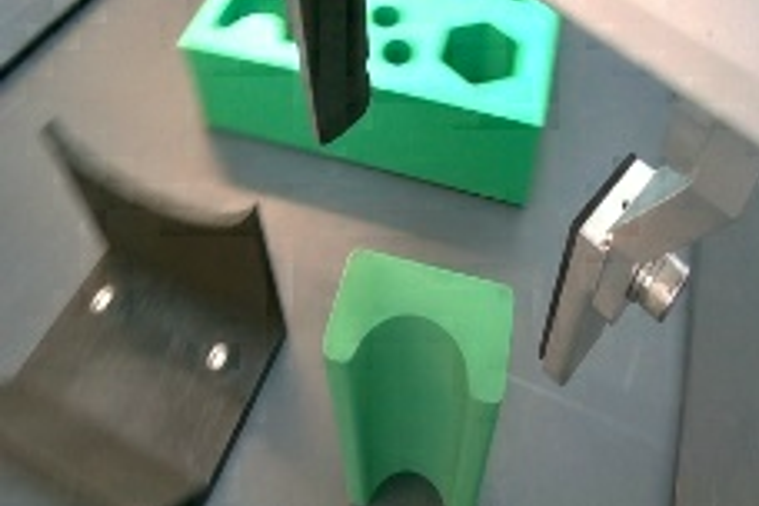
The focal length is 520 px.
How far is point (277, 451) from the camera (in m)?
0.259
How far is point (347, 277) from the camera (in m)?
0.179
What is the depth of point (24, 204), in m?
0.332
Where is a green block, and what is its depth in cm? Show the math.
Pixel: (414, 354)
Edge pixels: (326, 372), (497, 414)
Size in the image = sqrt((497 - 326)**2 + (414 - 372)**2) = 176 px
Real size ~ 5.7 cm
Distance from the camera = focal length * real size / size in the image = 520 * 5.7 / 176 = 16.8 cm
